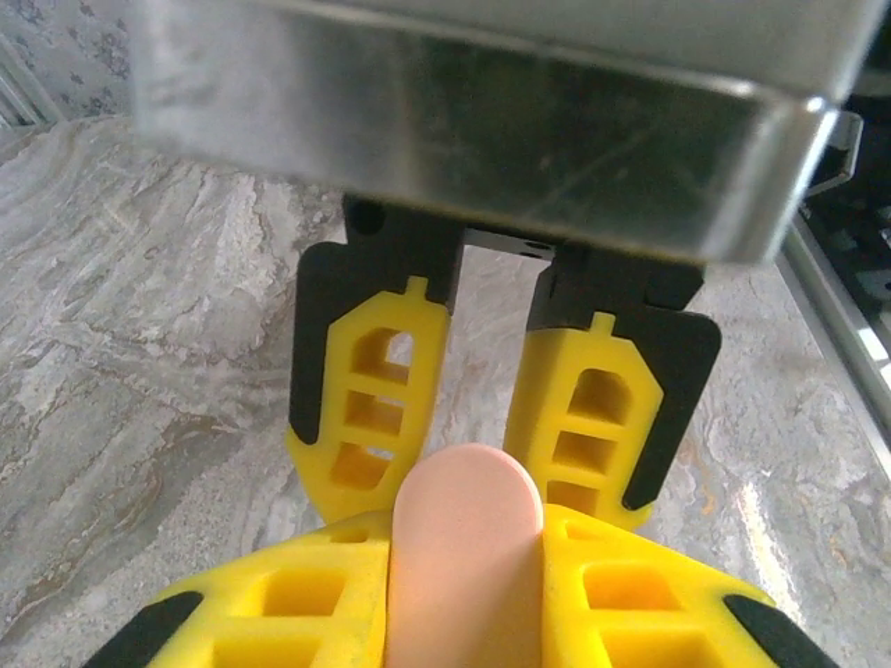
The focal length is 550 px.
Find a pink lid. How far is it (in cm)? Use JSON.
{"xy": [467, 536], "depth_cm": 7.4}
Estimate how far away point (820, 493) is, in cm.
24.7
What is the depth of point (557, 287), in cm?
9.3
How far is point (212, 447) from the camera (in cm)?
30.4
